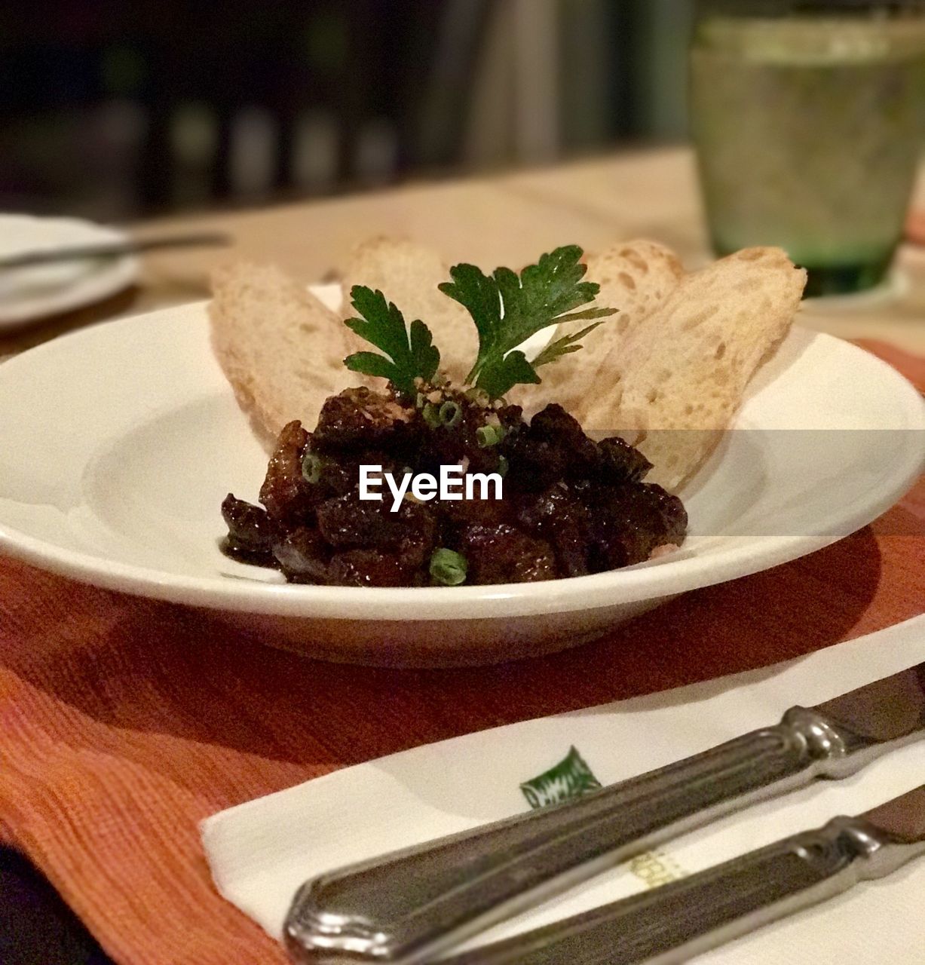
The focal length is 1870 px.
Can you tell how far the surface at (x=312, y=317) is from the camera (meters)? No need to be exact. From the viewpoint of this photo, the surface at (x=312, y=317) is 0.63 meters away.
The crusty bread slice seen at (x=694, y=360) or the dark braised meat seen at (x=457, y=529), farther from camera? Measured from the camera, the farther of the crusty bread slice seen at (x=694, y=360) and the dark braised meat seen at (x=457, y=529) is the crusty bread slice.
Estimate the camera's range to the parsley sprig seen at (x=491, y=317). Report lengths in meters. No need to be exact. The range from the camera to the parsley sprig seen at (x=491, y=317) is 0.51 meters.
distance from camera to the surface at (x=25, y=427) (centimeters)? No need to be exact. The surface at (x=25, y=427) is at a depth of 53 centimeters.
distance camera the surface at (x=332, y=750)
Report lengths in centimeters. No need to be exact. The surface at (x=332, y=750) lies at roughly 45 centimeters from the camera.
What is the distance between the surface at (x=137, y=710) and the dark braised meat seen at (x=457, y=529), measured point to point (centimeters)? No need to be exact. The Euclidean distance from the surface at (x=137, y=710) to the dark braised meat seen at (x=457, y=529) measures 9 centimeters.
